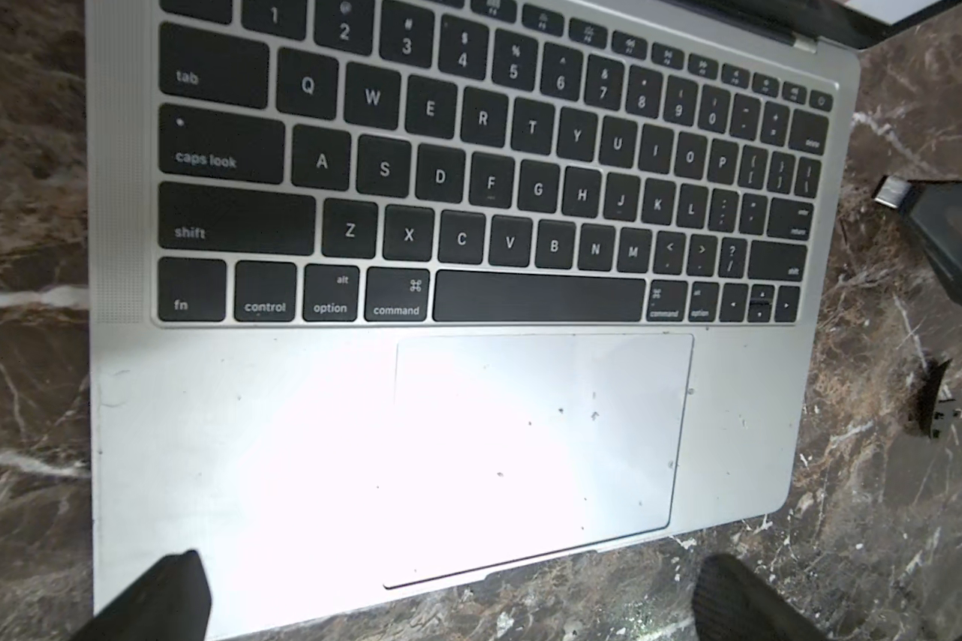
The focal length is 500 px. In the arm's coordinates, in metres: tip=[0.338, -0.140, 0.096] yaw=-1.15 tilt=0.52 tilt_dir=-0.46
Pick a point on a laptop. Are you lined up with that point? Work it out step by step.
Laptop: pixel (476, 88)
Going straight down, the gripper lands at: (353, 429)
Gap right in the image ≈ 0.042 m
Gap up in the image ≈ 0.103 m
Image right, in the arm's axes = (cos(yaw), sin(yaw)) = (cos(-1.15), sin(-1.15)) = (0.408, -0.913)
Image up, in the arm's axes = (-sin(yaw), cos(yaw)) = (0.913, 0.408)
Move = gap right · image right + gap up · image up = 0.042 · (0.408, -0.913) + 0.103 · (0.913, 0.408) = (0.111, 0.004) m
New position = tip + move = (0.338, -0.140) + (0.111, 0.004) = (0.449, -0.136) m
Length of the move = √(0.111² + 0.004²) = 0.111 m
Lined up (within 0.02 m)? 0.111 ≥ 0.02, so no
